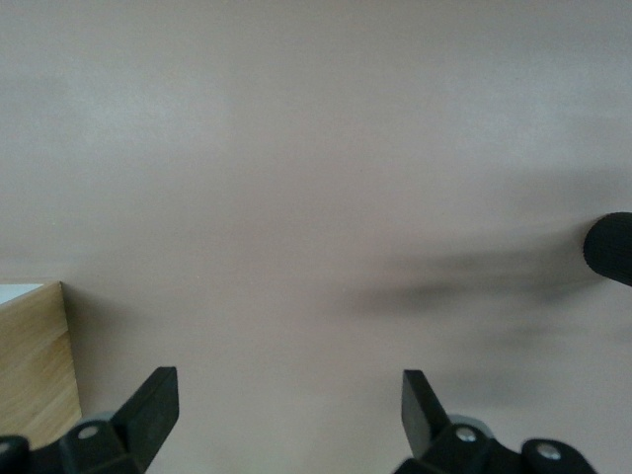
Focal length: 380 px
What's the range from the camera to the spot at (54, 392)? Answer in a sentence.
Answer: As far as I can tell, the spot at (54, 392) is 51.7 centimeters from the camera.
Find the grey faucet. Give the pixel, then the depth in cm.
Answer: This image doesn't seem to have a grey faucet in it.
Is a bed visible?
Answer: no
